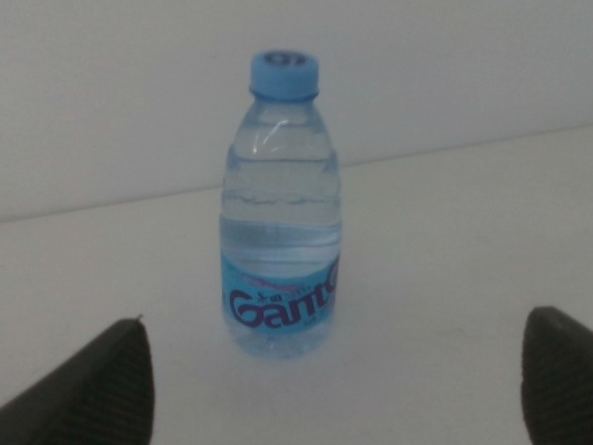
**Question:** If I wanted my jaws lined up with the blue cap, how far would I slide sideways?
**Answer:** 0.018 m left

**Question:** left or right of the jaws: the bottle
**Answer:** left

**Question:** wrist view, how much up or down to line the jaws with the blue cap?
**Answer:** 0.027 m up

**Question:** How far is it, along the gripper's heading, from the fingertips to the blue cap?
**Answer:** ~0.175 m

